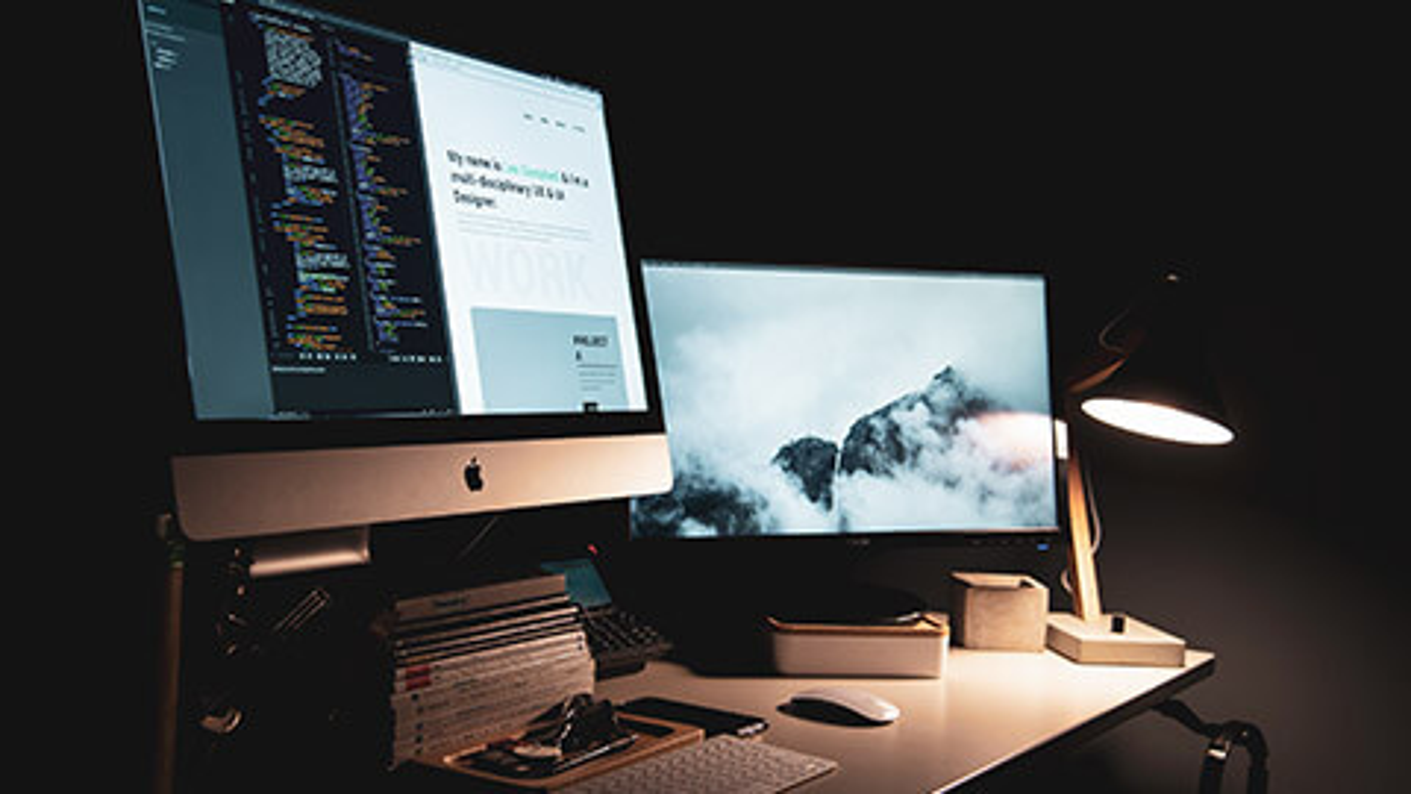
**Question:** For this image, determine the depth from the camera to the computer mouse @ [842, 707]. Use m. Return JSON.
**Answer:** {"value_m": 1.61}

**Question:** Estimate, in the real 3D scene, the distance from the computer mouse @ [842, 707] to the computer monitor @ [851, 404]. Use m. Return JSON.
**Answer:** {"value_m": 0.49}

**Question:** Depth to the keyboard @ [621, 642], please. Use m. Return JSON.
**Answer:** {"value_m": 1.77}

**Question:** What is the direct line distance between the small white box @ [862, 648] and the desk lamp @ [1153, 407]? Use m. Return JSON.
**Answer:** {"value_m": 0.56}

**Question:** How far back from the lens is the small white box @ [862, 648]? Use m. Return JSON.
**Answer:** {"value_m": 1.80}

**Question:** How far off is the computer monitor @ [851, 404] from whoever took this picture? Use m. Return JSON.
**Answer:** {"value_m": 1.99}

